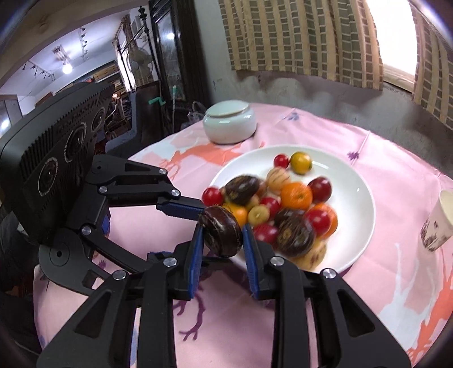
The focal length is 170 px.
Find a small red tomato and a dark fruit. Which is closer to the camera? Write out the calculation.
Small red tomato: pixel (211, 197), depth ≈ 22.1 cm
Dark fruit: pixel (222, 234), depth ≈ 11.0 cm
Compare the depths: 11.0 < 22.1
Answer: dark fruit
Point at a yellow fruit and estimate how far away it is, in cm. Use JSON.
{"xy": [301, 161], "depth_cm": 27.2}
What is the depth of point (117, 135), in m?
2.833
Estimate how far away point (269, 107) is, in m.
0.528
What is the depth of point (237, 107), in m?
0.386
